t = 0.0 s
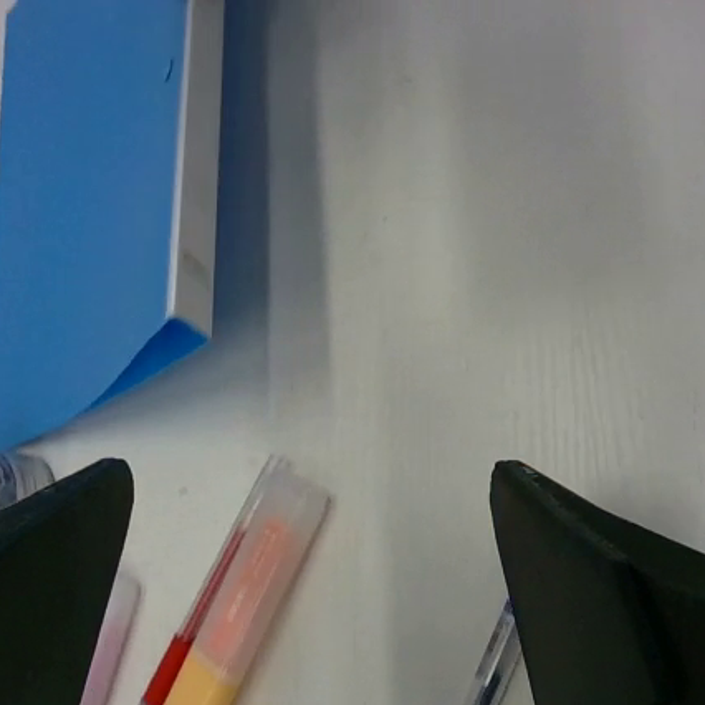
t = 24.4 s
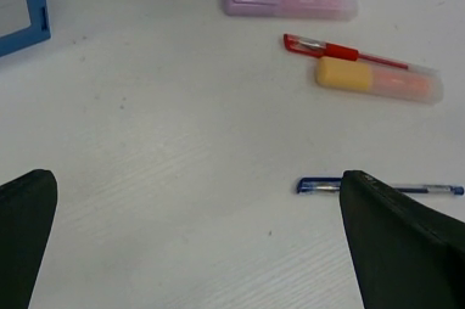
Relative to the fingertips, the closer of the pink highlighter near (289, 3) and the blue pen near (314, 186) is the blue pen.
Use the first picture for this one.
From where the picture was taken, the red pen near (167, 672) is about 0.252 meters away.
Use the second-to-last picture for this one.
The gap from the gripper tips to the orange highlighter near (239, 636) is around 0.108 meters.
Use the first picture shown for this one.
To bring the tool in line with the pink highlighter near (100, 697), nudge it left.
